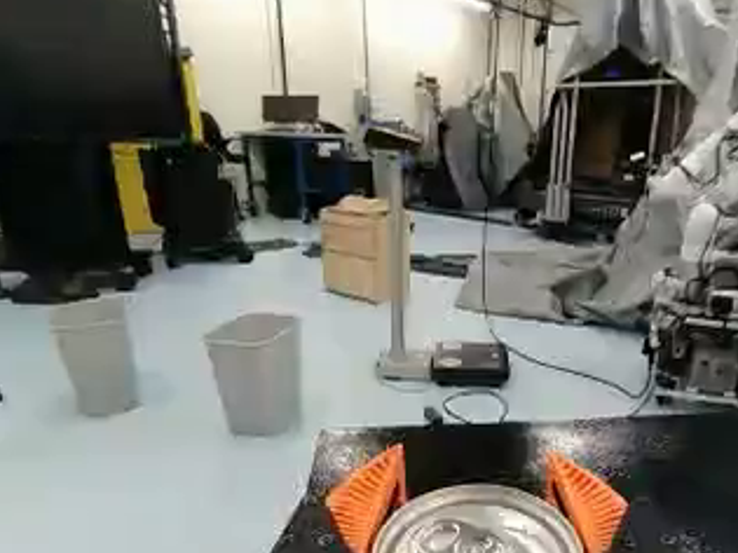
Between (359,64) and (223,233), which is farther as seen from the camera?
(359,64)

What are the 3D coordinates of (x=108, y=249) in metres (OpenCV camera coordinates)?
(-1.635, -0.129, 4.108)

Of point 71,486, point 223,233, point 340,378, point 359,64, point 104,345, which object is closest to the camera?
point 71,486

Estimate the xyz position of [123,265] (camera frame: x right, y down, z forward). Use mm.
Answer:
(-1596, -27, 4200)

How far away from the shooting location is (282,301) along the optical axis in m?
3.885

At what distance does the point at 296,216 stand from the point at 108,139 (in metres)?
3.524

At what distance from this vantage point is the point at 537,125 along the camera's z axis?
8252 millimetres

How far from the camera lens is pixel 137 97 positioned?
11.696ft

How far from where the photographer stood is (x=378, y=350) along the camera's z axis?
296.5cm

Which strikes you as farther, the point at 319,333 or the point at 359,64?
the point at 359,64

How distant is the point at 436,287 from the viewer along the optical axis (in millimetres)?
4173

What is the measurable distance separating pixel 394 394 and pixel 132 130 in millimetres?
2225

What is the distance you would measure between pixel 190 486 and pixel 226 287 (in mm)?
2550

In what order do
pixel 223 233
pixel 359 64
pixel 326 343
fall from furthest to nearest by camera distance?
pixel 359 64 → pixel 223 233 → pixel 326 343

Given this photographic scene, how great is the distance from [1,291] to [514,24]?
7.308 meters

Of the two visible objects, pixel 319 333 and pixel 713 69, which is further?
pixel 713 69

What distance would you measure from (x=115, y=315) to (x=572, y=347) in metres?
2.104

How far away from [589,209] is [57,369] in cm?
461.3

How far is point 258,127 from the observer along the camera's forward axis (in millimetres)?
7138

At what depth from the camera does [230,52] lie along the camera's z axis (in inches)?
265.54

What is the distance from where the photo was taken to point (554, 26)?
8225 mm

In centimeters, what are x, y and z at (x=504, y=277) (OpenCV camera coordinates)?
(100.7, 0.9, 411.8)

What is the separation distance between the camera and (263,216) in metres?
7.330
